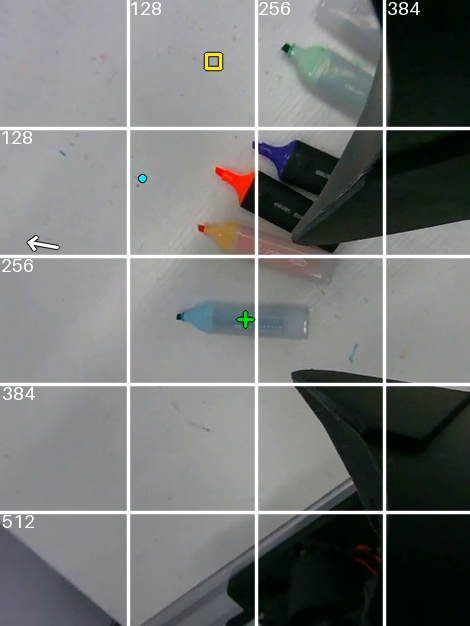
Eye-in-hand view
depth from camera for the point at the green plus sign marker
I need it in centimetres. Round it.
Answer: Maybe 30 cm.
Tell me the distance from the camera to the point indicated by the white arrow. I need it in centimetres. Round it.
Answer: Maybe 32 cm.
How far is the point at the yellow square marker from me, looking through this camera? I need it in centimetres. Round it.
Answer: Approximately 26 cm.
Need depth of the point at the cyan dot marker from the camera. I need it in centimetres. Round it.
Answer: Close to 29 cm.
